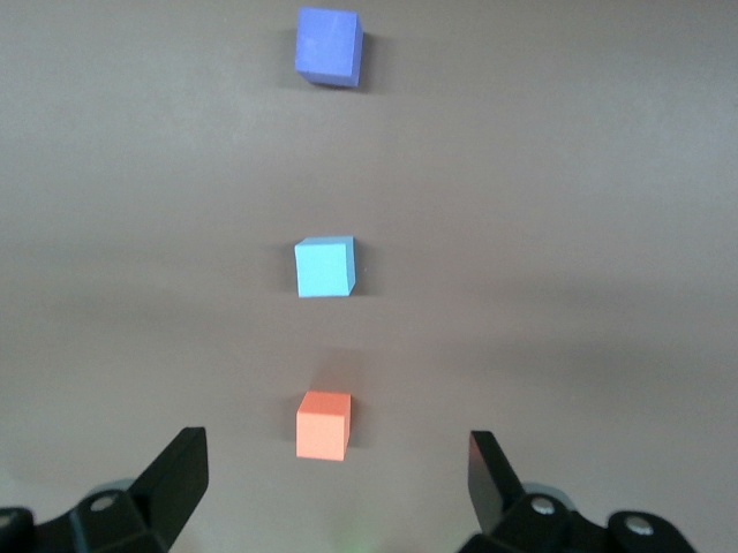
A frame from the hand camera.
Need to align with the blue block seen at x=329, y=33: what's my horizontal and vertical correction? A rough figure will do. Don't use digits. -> Left by three centimetres, up by twenty-seven centimetres
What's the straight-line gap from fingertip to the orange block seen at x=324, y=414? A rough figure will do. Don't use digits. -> Forty-one centimetres
